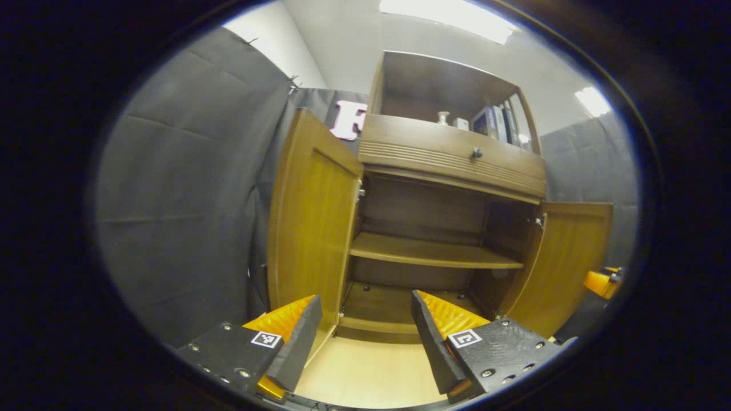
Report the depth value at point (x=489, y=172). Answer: around 39.2 cm
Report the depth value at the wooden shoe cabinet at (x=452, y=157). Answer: around 40.4 cm
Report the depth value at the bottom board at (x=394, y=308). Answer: around 58.7 cm
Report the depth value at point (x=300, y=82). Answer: around 115.8 cm
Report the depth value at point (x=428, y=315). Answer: around 9.7 cm
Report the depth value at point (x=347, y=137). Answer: around 107.8 cm
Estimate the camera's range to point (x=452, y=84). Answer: around 57.4 cm
